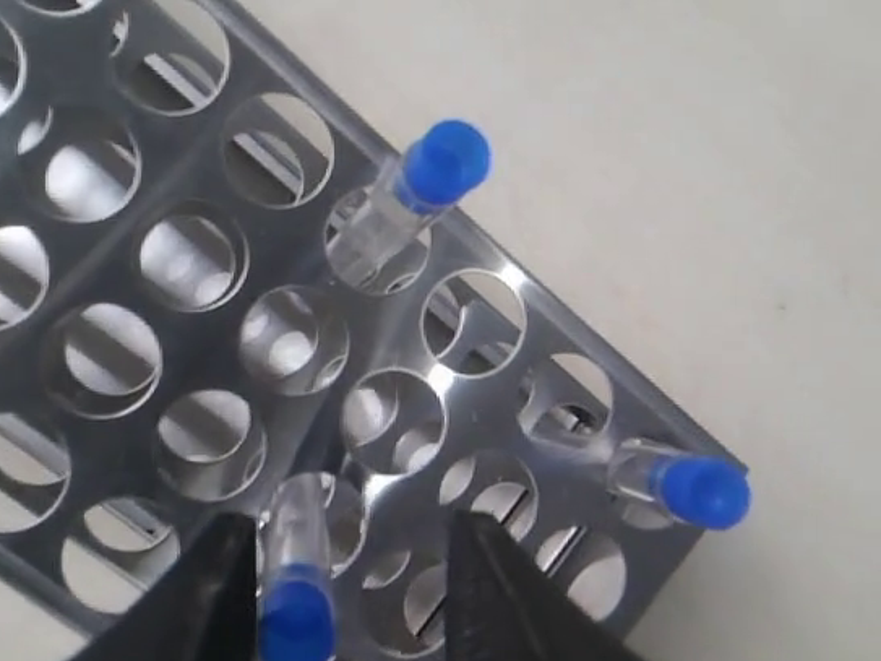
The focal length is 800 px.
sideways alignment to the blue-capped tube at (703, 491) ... Right: 6.2 cm.
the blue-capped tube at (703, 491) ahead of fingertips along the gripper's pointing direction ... 2.4 cm.
